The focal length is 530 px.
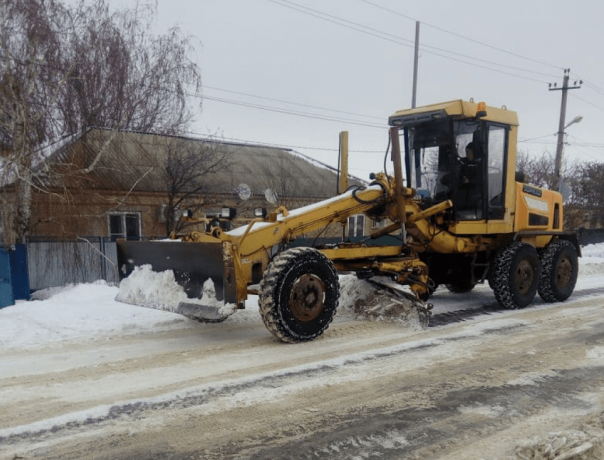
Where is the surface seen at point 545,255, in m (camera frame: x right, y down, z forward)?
(4.29, 0.45, 9.28)

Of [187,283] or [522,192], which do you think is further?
[522,192]

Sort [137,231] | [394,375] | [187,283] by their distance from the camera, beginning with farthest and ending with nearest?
1. [137,231]
2. [187,283]
3. [394,375]

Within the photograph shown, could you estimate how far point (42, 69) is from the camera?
46.1ft

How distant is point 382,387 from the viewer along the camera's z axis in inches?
183

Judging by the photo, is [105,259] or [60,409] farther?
[105,259]

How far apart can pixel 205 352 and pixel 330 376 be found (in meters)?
1.52

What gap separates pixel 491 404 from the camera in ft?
13.9

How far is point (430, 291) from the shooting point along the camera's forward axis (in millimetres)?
8117

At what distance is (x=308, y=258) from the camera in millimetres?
5992

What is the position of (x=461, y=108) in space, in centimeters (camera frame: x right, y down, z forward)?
(236, -180, 780)

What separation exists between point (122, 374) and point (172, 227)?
12.7 meters

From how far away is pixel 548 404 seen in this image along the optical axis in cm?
425

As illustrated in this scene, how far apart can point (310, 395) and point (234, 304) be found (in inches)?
60.2

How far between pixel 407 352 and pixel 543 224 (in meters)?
5.00

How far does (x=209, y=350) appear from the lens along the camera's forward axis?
18.8 feet

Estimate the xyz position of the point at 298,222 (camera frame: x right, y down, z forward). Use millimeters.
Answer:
(-48, -87, 6449)

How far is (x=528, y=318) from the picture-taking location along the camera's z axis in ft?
25.4

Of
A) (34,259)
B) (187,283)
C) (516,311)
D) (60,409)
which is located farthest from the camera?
(34,259)

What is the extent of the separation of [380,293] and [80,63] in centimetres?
1244

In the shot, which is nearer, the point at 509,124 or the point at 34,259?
the point at 509,124

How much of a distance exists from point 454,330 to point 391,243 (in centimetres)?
443

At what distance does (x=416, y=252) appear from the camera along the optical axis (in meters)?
7.99
